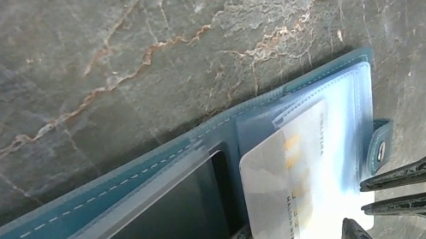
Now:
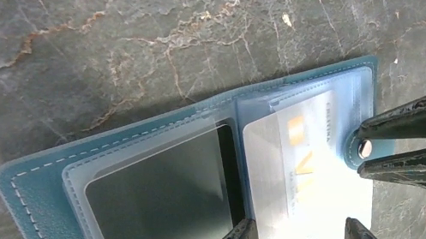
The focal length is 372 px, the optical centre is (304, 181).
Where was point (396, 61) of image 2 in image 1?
[409, 74]
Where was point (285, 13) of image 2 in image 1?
[339, 29]
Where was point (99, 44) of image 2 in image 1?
[202, 57]
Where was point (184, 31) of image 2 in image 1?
[267, 44]
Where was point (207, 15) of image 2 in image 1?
[285, 30]
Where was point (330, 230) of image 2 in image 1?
hidden
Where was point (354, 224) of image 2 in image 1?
on the gripper
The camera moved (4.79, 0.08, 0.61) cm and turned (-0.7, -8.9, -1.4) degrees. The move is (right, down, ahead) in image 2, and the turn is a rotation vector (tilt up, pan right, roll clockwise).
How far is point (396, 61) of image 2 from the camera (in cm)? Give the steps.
Match in image 1: (409, 74)
Lens distortion: small
Without the rotation = (409, 74) rotated by (0.7, 8.9, 1.4) degrees = (478, 66)
Parallax in x = 478 - 396 = 82 px
Pixels from centre = 478 - 304 = 174 px
Depth = (focal length * move right - pixels from centre * move ahead) / parallax = (372 * 4.79 - 174 * 0.61) / 82 = (1781.88 - 106.14) / 82 = 1675.74 / 82 = 20.4 cm
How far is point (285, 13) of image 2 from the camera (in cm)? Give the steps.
Match in image 1: (339, 29)
Lens distortion: small
Without the rotation = (339, 29) rotated by (0.7, 8.9, 1.4) degrees = (403, 21)
Parallax in x = 403 - 285 = 118 px
Pixels from centre = 403 - 304 = 99 px
Depth = (focal length * move right - pixels from centre * move ahead) / parallax = (372 * 4.79 - 99 * 0.61) / 118 = (1781.88 - 60.39) / 118 = 1721.49 / 118 = 14.6 cm
